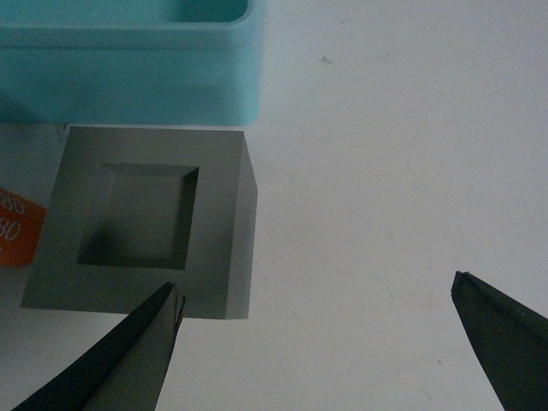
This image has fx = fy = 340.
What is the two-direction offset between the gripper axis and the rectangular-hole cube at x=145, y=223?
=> left: 7.3 centimetres, down: 2.1 centimetres
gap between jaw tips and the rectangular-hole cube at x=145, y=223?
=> 10.1 centimetres
